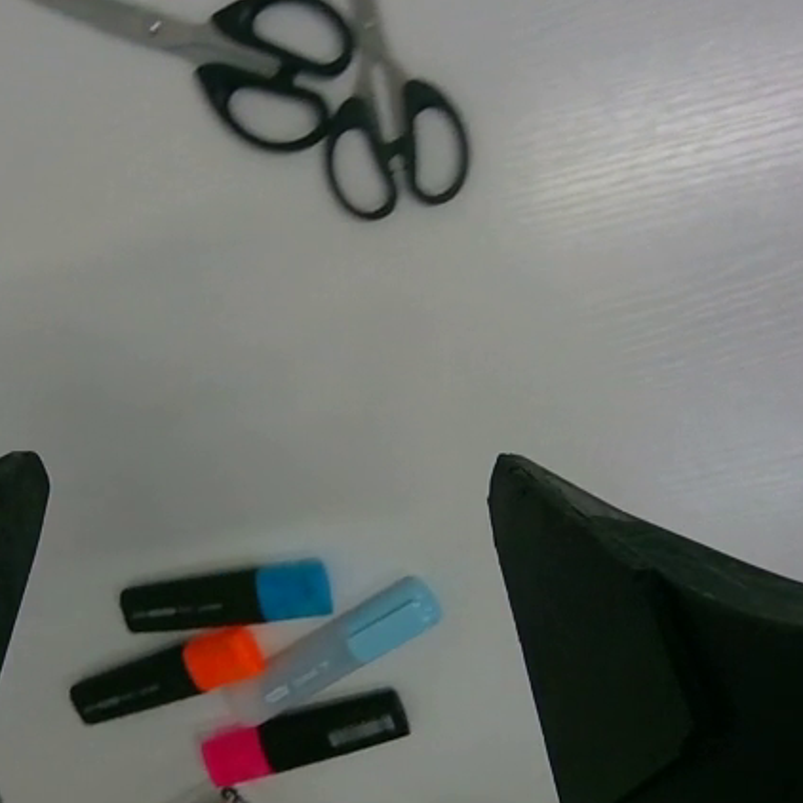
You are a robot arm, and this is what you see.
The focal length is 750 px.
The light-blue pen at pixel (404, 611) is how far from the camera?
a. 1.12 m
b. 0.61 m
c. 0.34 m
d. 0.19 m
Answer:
c
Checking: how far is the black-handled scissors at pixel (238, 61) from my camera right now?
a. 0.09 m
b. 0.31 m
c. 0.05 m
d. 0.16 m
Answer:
b
